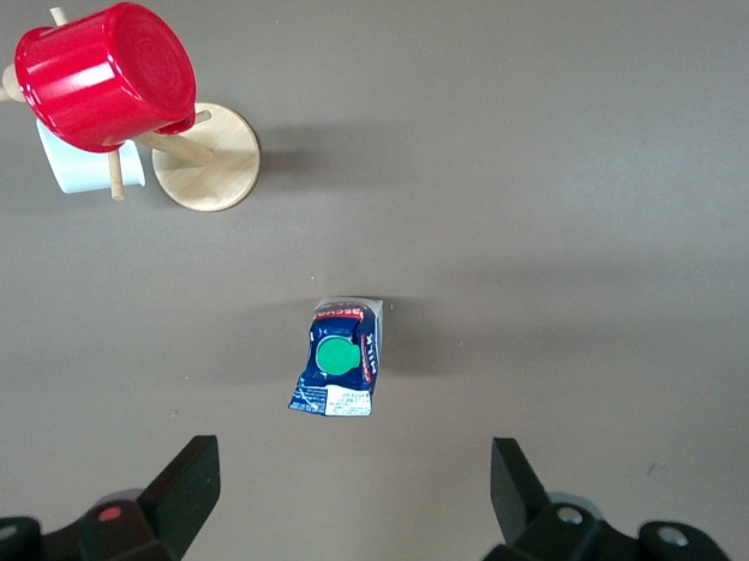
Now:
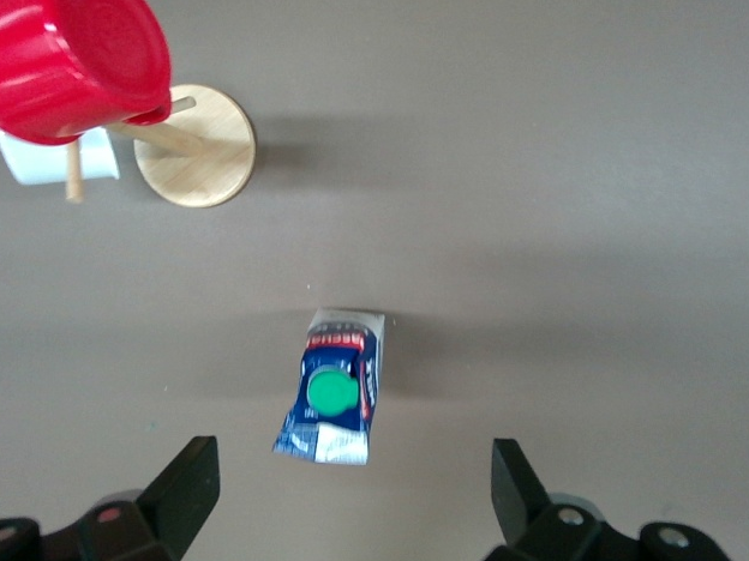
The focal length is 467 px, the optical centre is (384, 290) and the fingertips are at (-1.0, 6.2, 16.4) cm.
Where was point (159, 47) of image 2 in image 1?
[186, 69]
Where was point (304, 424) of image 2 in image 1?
[314, 387]
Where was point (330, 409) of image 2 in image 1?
[336, 369]
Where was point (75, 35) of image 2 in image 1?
[126, 63]
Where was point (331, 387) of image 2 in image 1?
[337, 351]
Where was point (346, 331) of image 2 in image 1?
[347, 307]
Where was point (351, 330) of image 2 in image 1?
[351, 306]
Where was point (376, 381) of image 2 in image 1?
[376, 354]
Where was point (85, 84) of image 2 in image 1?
[135, 100]
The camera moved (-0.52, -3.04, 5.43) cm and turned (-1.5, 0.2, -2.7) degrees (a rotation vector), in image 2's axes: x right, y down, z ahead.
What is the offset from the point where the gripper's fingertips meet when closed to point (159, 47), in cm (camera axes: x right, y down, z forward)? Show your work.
Match in image 1: (186, 69)
Lens distortion: small
Without the rotation = (186, 69) rotated by (1.5, -0.2, 2.7) degrees = (193, 44)
Parallax in x = 193 − 159 = 34 px
Pixels from centre = 193 − 384 = -191 px
Depth = (focal length × move right − pixels from centre × move ahead) / parallax = (467 × (-0.52) − (-191) × 5.43) / 34 = (-242.84 − (-1037.13)) / 34 = 794.29 / 34 = 23.4 cm
Right of the camera ≈ -11.4 cm
Down from the camera ≈ -12.4 cm
From the fingertips = (right, down, depth) − fingertips = (-11.4, -12.4, 23.4) − (-1.0, 6.2, 16.4) = (-10.4, -18.6, 7.0) cm
Between the fingers? no
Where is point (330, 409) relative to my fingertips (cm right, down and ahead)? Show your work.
Match in image 1: (336, 369)
Lens distortion: small
Without the rotation = (336, 369) rotated by (1.5, -0.2, 2.7) degrees = (331, 354)
Parallax in y = 354 − 409 = -55 px
Pixels from centre = 354 − 290 = 64 px
Depth = (focal length × move down − pixels from centre × move ahead) / parallax = (467 × (-3.04) − 64 × 5.43) / (-55) = (-1419.68 − 347.52) / (-55) = -1767.2 / (-55) = 32.1 cm
Right of the camera = (x − centre x) × depth / focal length = (330 − 384) × 32.1 / 467 = -3.7 cm
Down from the camera = (y − centre y) × depth / focal length = (409 − 290) × 32.1 / 467 = 8.2 cm
From the fingertips = (right, down, depth) − fingertips = (-3.7, 8.2, 32.1) − (-1.0, 6.2, 16.4) = (-2.7, 2.0, 15.7) cm
Between the fingers? no
